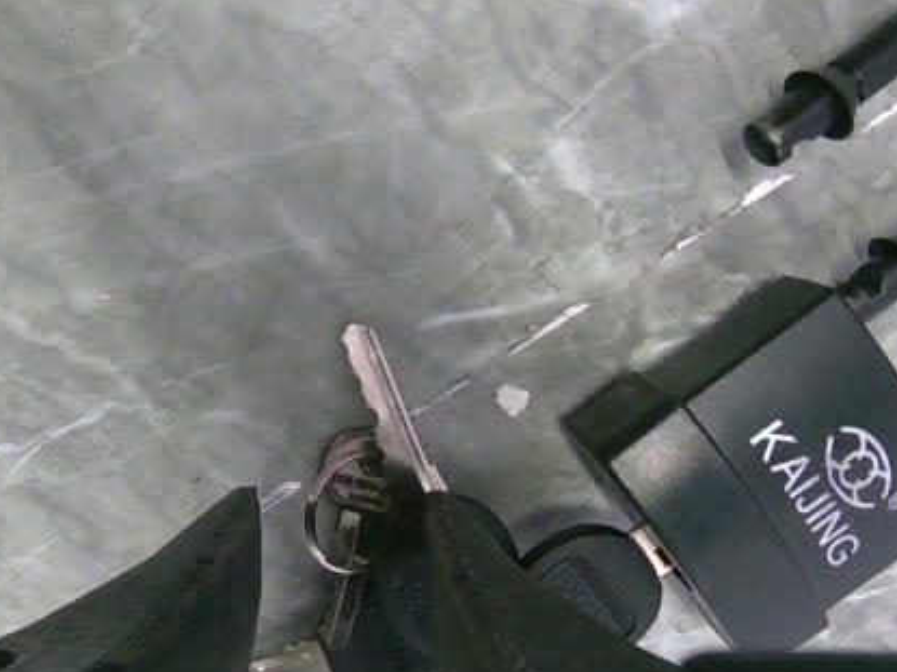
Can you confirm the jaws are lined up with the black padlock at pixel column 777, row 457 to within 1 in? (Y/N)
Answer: N
